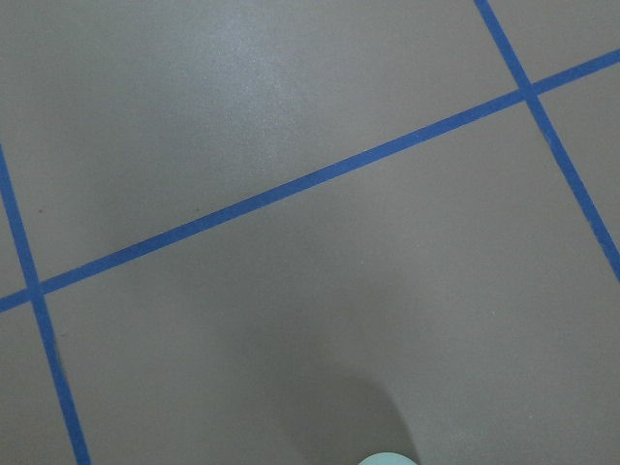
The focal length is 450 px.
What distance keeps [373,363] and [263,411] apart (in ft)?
0.28

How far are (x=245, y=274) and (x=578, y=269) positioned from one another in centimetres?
24.1

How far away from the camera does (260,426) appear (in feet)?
1.02

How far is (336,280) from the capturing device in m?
0.33

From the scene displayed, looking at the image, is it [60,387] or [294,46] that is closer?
[60,387]

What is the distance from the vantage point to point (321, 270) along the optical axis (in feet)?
1.07

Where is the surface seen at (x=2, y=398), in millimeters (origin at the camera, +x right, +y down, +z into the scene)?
(-222, 121, 320)

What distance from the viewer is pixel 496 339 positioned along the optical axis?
1.035ft

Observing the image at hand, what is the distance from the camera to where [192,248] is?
332 millimetres

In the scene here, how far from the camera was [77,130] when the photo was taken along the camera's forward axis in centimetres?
35.0

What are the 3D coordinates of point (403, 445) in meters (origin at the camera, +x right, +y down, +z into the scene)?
(0.064, 0.147, 0.306)

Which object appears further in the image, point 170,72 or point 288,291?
point 170,72

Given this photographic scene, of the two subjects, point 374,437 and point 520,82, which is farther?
point 520,82

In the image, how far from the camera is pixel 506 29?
1.154 ft

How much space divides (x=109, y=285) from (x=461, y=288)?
0.843 ft

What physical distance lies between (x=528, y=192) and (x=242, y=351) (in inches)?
9.43

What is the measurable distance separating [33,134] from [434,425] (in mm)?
372

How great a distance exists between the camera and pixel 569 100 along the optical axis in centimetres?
34.1

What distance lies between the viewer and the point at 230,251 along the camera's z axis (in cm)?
33.1

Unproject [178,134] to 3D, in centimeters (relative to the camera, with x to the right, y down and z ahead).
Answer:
(-10.2, -7.5, 34.7)

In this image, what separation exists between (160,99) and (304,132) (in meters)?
0.12
